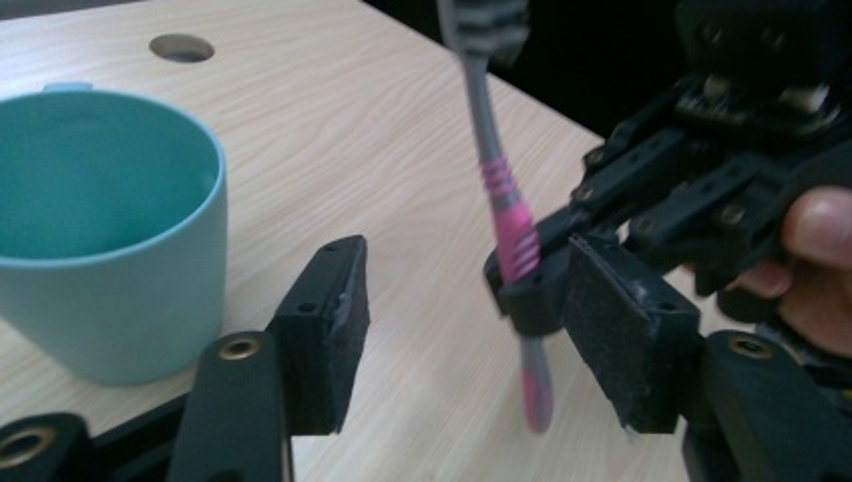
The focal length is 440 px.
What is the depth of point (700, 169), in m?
0.161
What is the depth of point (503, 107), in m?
0.466
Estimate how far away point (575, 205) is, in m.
0.158
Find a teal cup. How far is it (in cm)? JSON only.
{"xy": [113, 197], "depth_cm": 19.8}
